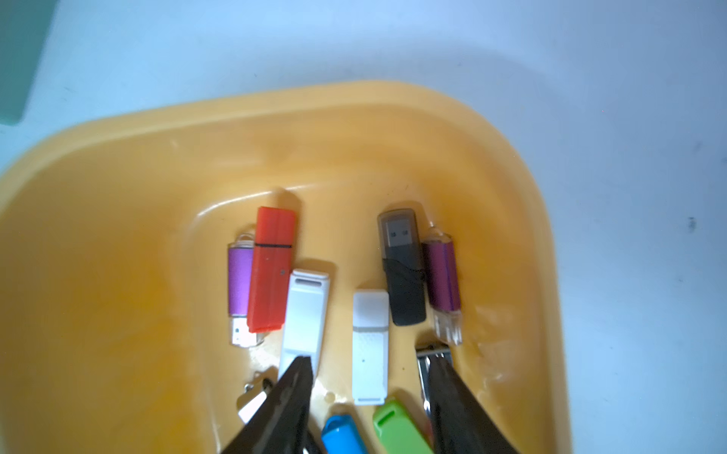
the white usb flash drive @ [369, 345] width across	1.8 centimeters
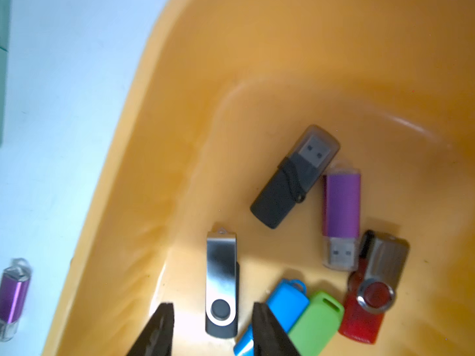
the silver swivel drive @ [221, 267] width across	1.9 centimeters
